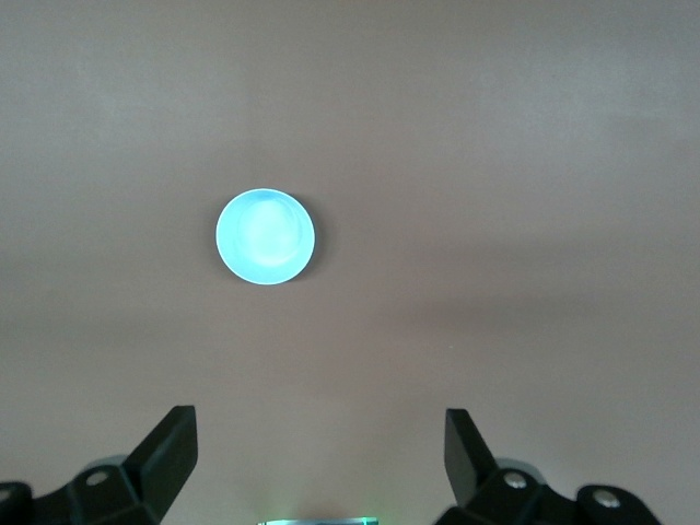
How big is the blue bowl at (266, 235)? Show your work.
Real size ≈ 12.4 cm
Edge pixels: (216, 236), (315, 236)
Size in the image = 315 - 216 = 99 px
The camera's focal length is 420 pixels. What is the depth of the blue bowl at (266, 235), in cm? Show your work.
Depth = focal length · real size / size in the image = 420 · 12.4 / 99 = 52.6 cm
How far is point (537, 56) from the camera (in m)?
0.53
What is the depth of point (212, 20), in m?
0.50
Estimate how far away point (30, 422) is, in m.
0.60
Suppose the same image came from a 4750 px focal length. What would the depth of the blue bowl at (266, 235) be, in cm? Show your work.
Depth = focal length · real size / size in the image = 4750 · 12.4 / 99 = 594.9 cm
